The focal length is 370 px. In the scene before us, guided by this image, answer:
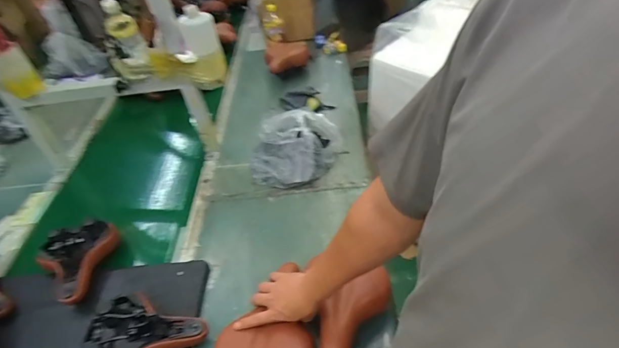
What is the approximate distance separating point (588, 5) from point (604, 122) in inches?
3.20

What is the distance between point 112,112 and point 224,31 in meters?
0.61

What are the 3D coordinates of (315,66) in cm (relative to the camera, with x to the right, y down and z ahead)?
(2.4, -45.5, 160.0)

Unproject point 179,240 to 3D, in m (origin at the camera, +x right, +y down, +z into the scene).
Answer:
(-0.357, 0.183, 1.031)

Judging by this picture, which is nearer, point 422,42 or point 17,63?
point 17,63

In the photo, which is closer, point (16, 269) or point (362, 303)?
point (362, 303)

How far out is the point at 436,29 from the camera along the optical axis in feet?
4.50

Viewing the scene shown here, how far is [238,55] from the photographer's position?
1755mm

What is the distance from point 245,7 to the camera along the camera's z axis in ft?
7.25

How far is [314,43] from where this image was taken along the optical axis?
1749 millimetres

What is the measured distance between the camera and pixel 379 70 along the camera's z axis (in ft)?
4.53

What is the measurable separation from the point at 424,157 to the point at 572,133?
20.9 cm

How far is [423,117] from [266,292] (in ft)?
1.64

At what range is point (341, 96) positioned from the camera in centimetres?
143.2

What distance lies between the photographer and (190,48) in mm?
1046

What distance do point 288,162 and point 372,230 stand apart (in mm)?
648

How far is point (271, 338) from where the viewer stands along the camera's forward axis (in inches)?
27.68

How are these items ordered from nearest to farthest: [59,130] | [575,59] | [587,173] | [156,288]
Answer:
[587,173] → [575,59] → [156,288] → [59,130]

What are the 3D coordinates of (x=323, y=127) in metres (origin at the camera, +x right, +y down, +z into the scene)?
(0.044, -0.142, 1.147)

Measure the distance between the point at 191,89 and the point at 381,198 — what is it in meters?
0.83

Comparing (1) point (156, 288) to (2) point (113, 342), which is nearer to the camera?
(2) point (113, 342)

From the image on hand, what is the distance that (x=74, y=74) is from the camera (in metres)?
1.99

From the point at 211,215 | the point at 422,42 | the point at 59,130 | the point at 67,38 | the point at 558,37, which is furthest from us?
the point at 67,38
